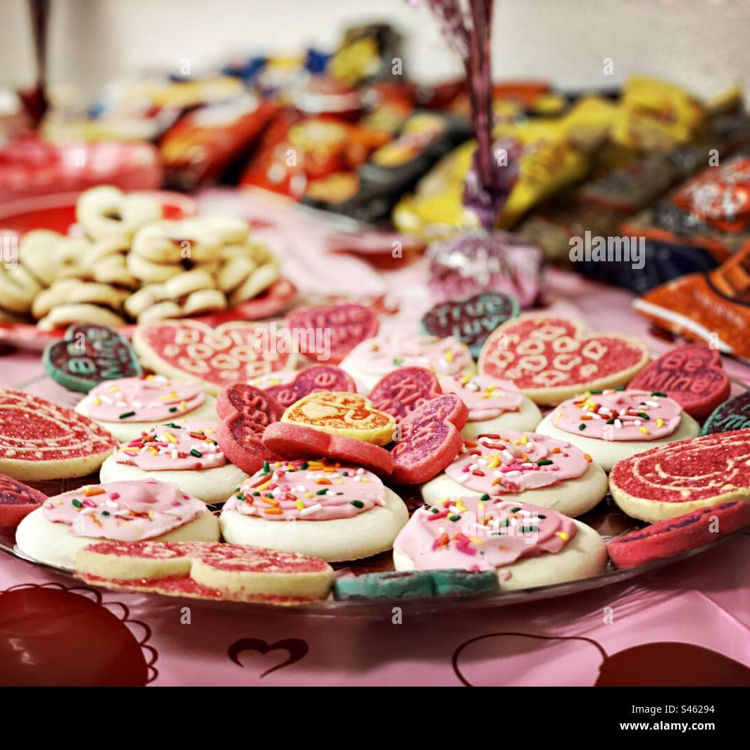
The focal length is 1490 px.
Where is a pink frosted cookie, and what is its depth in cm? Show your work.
Location: (206, 570)
Edge pixels: (76, 561), (332, 579)
Size in the image = √((332 − 76)² + (579 − 561)²) = 257 px
Physical size ≈ 7.9 cm
Depth = focal length × physical size / size in the image = 1490 × 7.9 / 257 = 45.8 cm
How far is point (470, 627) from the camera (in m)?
0.471
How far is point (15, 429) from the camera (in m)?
0.549
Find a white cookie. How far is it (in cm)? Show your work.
Location: (546, 565)
Edge pixels: (396, 569), (606, 555)
Size in the image = √((606 − 396)² + (569 − 555)²) = 210 px
Physical size ≈ 6.6 cm
Depth = focal length × physical size / size in the image = 1490 × 6.6 / 210 = 46.8 cm
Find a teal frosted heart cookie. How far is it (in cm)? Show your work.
Location: (90, 357)
Edge pixels: (42, 360), (135, 354)
Size in the image = √((135 − 42)² + (360 − 354)²) = 93 px
Physical size ≈ 3.9 cm
Depth = focal length × physical size / size in the image = 1490 × 3.9 / 93 = 62.5 cm
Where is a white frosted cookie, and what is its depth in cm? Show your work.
Location: (502, 543)
Edge pixels: (399, 534), (606, 552)
Size in the image = √((606 − 399)² + (552 − 534)²) = 208 px
Physical size ≈ 6.6 cm
Depth = focal length × physical size / size in the image = 1490 × 6.6 / 208 = 47.3 cm
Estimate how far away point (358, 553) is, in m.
0.489
